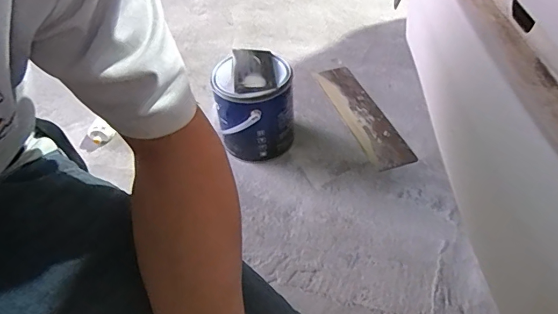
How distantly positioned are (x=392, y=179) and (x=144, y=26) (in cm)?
60.4

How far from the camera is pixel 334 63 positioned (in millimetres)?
1065

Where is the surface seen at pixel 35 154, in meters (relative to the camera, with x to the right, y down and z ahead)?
(-0.249, -0.002, 0.440)

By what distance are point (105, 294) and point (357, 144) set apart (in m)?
0.623

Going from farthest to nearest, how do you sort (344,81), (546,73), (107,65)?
(344,81) > (107,65) > (546,73)

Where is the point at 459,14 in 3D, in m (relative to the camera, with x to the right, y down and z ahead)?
(0.099, -0.078, 0.235)

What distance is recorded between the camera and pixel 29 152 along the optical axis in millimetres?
434

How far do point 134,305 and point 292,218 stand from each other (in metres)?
0.428

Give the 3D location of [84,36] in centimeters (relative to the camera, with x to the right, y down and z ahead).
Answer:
(-12.4, -7.7, 27.5)

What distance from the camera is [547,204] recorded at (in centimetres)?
15.4

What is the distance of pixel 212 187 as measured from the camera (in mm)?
349

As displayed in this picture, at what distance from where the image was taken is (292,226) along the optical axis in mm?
744

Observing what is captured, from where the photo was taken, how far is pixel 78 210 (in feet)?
1.276

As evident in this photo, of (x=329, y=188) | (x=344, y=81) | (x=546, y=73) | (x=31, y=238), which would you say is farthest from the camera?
(x=344, y=81)

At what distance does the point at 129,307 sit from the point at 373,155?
60.4 centimetres

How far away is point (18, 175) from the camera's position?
402 millimetres

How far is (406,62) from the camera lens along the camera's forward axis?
3.485 feet

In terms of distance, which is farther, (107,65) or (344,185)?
(344,185)

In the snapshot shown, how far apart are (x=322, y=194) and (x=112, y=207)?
44.8cm

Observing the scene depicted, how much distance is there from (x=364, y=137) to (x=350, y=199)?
16.6cm

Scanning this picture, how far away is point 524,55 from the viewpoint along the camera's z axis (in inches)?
7.81

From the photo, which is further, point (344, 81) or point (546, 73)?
point (344, 81)

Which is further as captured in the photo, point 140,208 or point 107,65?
point 140,208
